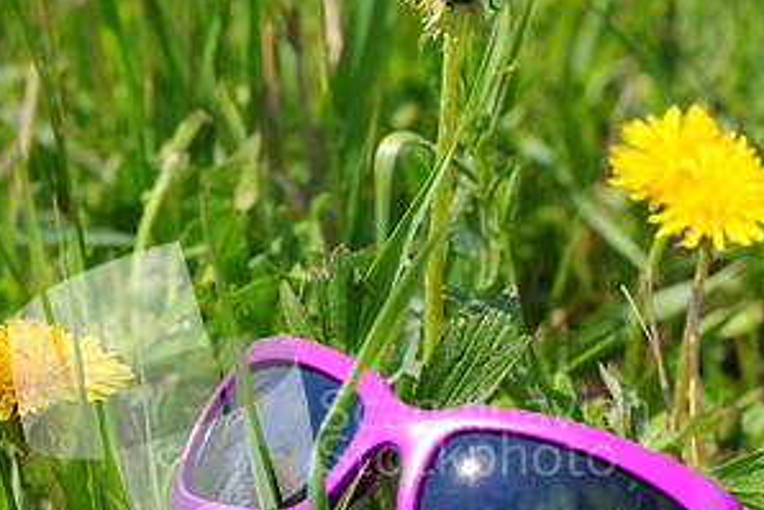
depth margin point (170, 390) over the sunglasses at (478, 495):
74 mm
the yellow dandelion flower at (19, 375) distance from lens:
278 mm
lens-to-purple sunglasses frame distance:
299 mm
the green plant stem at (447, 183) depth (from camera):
306 mm
